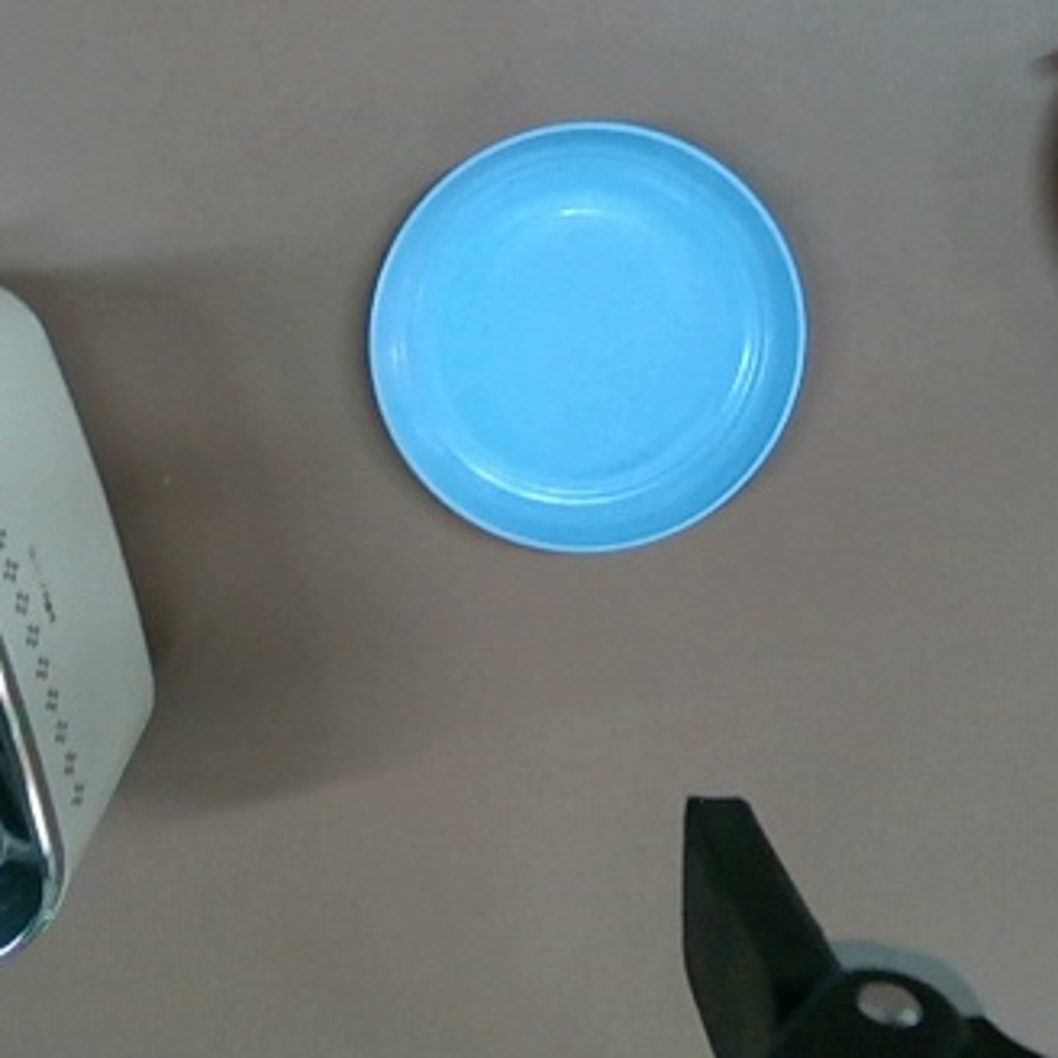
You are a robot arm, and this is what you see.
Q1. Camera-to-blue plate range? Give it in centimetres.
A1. about 58.5 cm

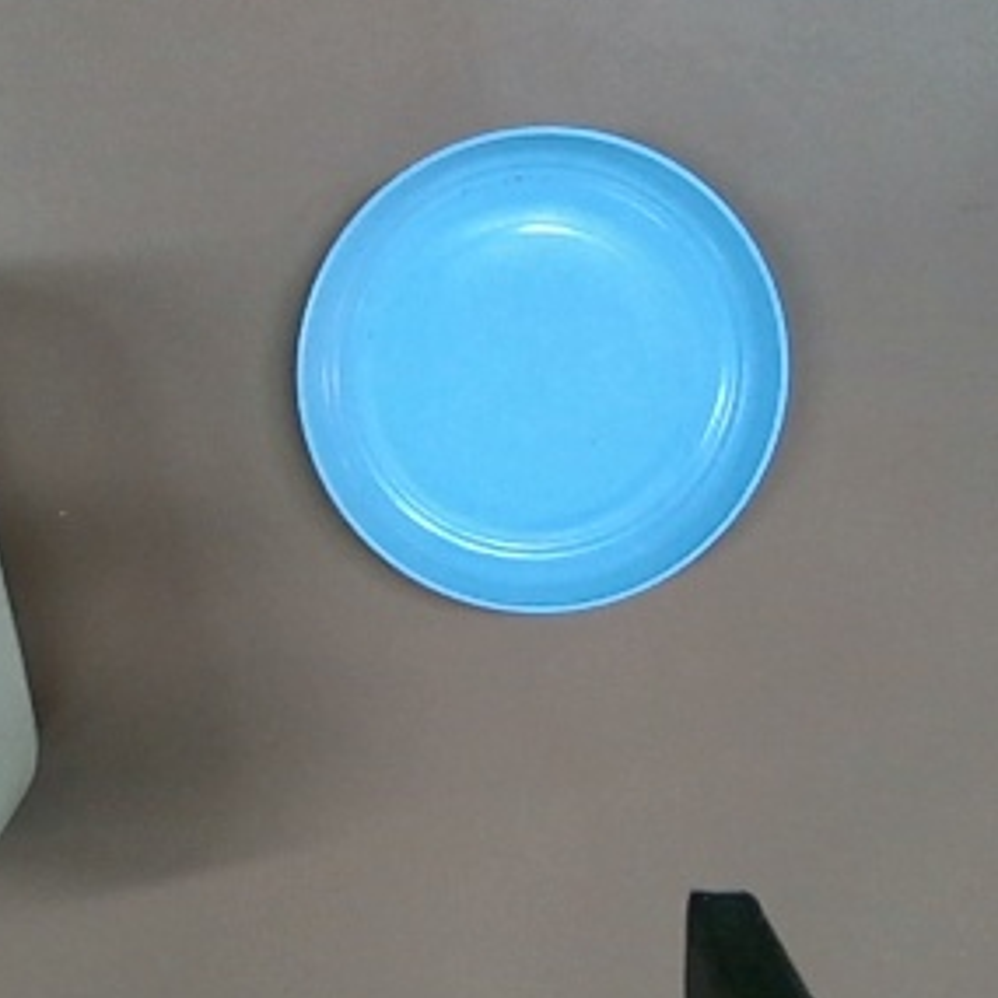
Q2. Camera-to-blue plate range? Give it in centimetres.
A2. about 56.3 cm

